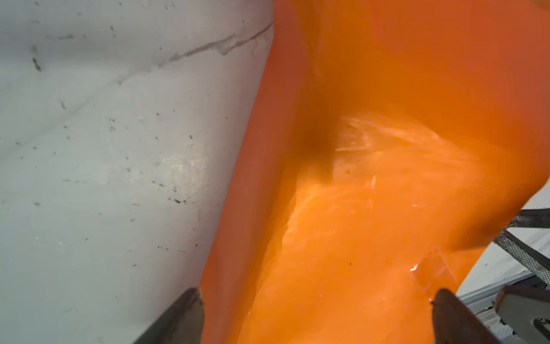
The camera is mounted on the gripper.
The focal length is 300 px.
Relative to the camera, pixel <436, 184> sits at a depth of 4.6 in.
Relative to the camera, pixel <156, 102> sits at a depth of 6.3 in.
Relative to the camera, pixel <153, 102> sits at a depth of 6.2 in.
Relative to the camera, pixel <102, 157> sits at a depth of 6.5 in.
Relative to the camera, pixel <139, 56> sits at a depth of 5.8 in.
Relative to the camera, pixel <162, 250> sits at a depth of 7.9 in.
